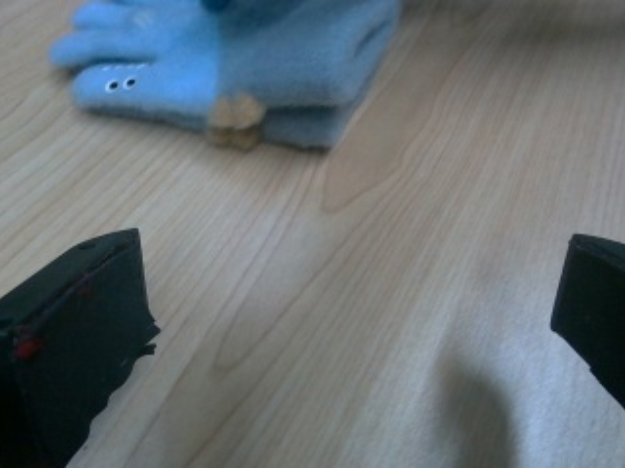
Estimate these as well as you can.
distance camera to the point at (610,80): 183 millimetres
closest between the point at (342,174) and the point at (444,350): the point at (444,350)
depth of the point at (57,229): 129 millimetres
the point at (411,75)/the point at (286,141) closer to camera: the point at (286,141)
